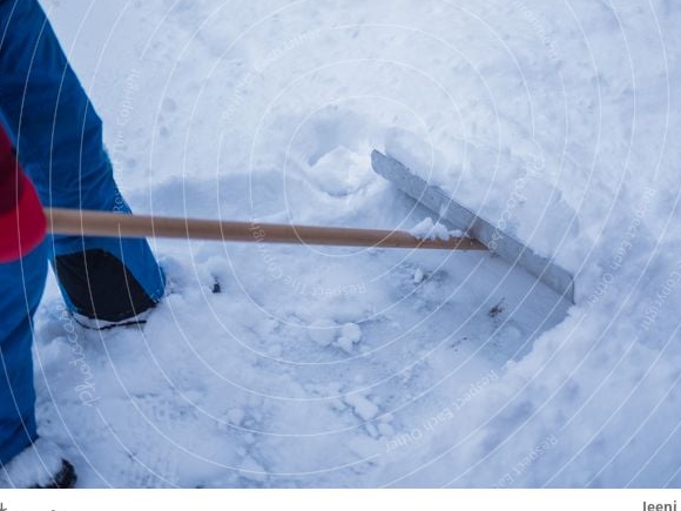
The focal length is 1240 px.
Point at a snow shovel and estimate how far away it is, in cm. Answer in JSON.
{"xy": [472, 224], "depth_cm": 213.2}
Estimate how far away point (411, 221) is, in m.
2.236
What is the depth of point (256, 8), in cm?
252.3
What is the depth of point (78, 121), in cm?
187.0
